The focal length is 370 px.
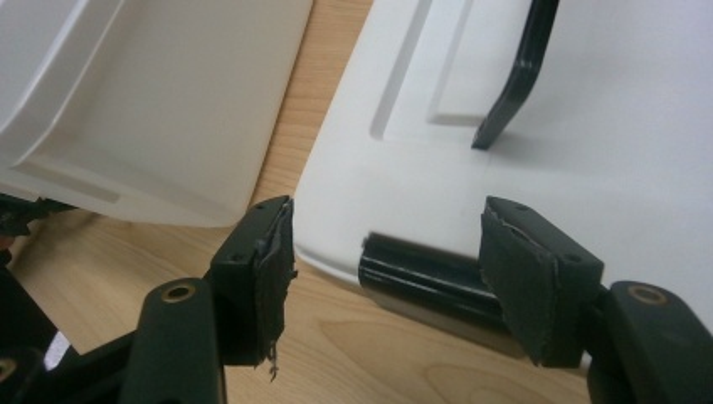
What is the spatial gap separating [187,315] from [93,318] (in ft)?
0.97

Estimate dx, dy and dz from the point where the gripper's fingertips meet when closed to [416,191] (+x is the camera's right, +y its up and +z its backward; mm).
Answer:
(17, 11, -45)

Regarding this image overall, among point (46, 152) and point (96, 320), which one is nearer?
point (46, 152)

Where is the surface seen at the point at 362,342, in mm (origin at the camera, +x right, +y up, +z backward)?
(3, -67, -175)

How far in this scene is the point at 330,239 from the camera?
6.63 inches

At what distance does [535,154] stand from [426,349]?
0.306 ft

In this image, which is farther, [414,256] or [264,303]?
[414,256]

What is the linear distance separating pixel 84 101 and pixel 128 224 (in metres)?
0.19

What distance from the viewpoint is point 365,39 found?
0.21 meters

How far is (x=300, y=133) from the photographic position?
0.25 m

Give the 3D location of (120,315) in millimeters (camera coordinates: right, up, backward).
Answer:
(-177, -86, -272)

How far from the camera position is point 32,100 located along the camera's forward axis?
0.14 m

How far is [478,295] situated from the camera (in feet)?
0.43

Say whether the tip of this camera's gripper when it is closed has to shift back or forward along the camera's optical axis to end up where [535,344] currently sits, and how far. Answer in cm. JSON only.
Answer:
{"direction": "back", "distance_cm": 3.9}

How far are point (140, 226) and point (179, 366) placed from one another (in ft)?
0.97

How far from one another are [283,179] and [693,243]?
200mm

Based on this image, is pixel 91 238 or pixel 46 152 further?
pixel 91 238

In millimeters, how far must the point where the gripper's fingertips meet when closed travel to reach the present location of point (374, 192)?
55

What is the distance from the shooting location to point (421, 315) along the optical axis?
155mm

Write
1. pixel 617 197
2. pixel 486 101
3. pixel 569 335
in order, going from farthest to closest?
pixel 486 101, pixel 617 197, pixel 569 335

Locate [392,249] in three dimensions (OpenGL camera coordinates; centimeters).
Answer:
(1.5, -2.0, -15.1)

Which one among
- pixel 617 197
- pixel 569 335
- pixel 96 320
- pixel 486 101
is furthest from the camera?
pixel 96 320

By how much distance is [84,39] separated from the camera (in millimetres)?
148

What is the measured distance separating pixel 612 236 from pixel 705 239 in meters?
0.02

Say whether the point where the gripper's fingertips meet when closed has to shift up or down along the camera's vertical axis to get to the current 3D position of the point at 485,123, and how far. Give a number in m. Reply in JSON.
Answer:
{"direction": "up", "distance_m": 0.036}

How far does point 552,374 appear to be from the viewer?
0.445 ft

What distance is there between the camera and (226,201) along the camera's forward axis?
0.22 m
